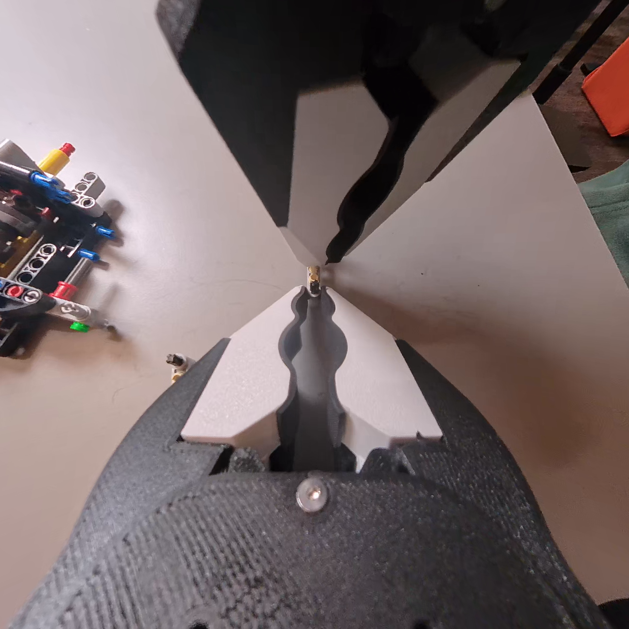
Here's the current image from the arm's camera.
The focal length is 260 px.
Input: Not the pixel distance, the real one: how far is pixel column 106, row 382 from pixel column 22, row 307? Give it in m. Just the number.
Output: 0.046
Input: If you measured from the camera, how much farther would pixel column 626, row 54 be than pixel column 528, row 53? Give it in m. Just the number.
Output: 1.298
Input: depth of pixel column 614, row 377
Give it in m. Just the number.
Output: 0.170
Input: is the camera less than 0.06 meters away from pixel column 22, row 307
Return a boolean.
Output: false
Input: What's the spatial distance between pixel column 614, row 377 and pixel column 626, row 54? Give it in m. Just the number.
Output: 2.308
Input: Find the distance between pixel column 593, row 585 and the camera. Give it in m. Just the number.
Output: 0.131
